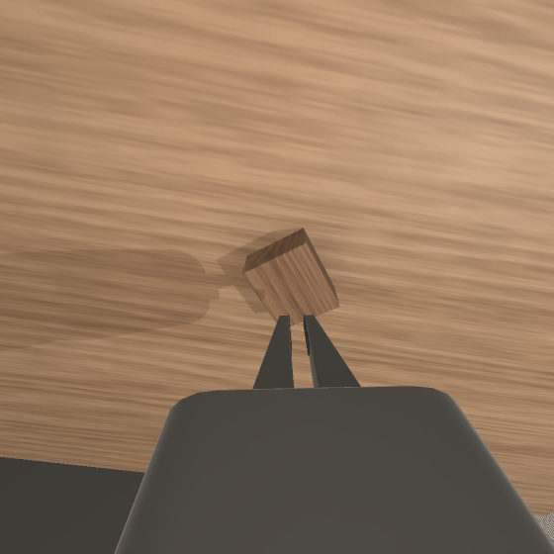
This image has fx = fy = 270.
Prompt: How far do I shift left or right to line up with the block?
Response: The left/right displacement of the block relative to the tool tip is 1 mm left.

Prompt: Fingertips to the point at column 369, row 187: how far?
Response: The gap between the jaw tips and the point at column 369, row 187 is about 95 mm.

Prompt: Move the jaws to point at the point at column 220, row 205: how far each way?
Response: The gripper is lined up with the point at column 220, row 205 once it moves 48 mm left and 49 mm up.

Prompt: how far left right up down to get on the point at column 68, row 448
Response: Getting the TCP in line with the point at column 68, row 448 takes 268 mm left and 255 mm down.

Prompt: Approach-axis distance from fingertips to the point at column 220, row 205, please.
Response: Looking down the gripper's axis, the fingertips are behind the point at column 220, row 205 by 59 mm.

